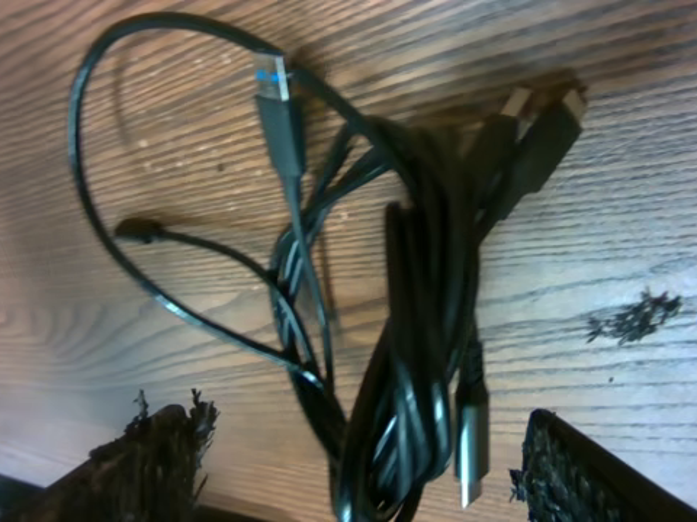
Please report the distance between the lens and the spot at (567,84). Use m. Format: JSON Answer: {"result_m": 0.125}
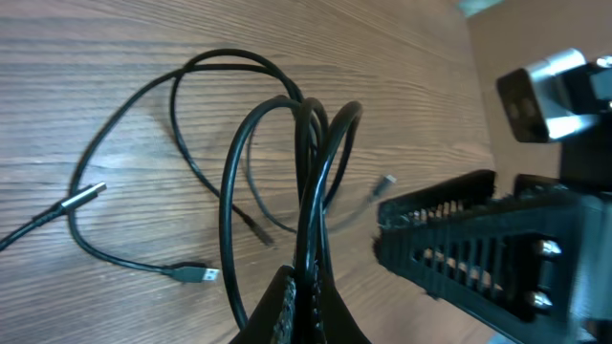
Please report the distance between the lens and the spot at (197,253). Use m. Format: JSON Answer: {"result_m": 0.282}
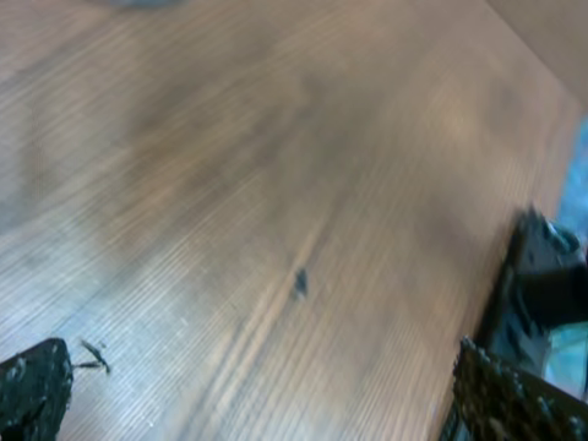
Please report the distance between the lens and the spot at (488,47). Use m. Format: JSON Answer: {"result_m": 0.693}
